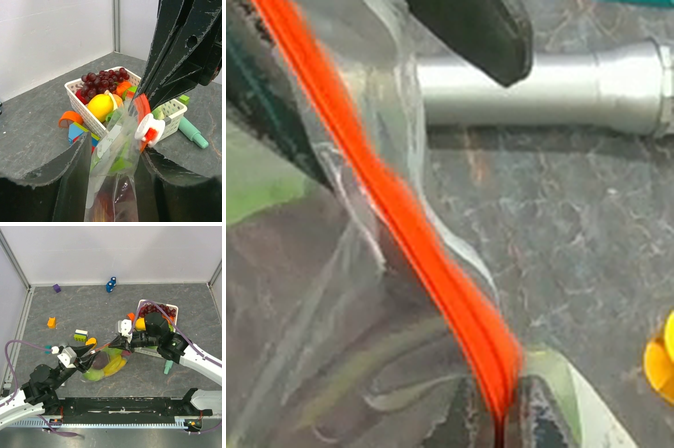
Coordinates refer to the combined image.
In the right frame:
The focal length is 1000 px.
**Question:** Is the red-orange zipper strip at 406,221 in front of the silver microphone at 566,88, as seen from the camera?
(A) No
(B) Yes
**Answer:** B

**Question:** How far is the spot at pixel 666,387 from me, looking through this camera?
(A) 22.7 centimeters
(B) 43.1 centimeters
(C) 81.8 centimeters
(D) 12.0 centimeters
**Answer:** B

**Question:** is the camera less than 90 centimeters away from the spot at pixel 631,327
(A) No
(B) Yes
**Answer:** B

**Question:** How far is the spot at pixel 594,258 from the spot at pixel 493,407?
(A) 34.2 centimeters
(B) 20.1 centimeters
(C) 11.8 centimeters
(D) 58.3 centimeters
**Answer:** A

